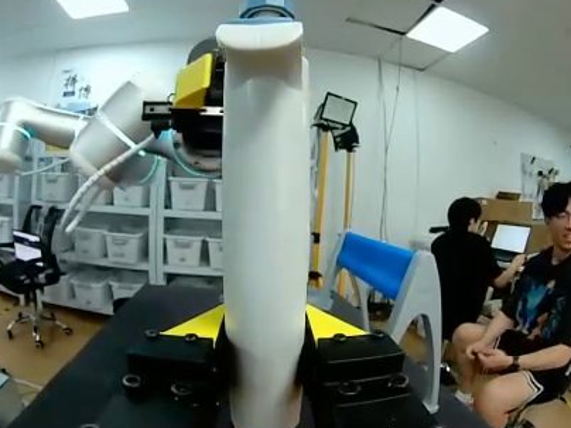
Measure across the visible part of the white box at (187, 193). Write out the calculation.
True span ~ 26.2 cm
Opposite edges: (170, 193), (206, 195)
Span in the image = sqrt((206 - 170)**2 + (195 - 193)**2) = 36 px
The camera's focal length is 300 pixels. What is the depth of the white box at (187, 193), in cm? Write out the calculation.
Depth = focal length * true span / span in the image = 300 * 26.2 / 36 = 218.3 cm
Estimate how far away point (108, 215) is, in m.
2.313
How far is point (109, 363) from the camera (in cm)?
44.7
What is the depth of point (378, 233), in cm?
280.8
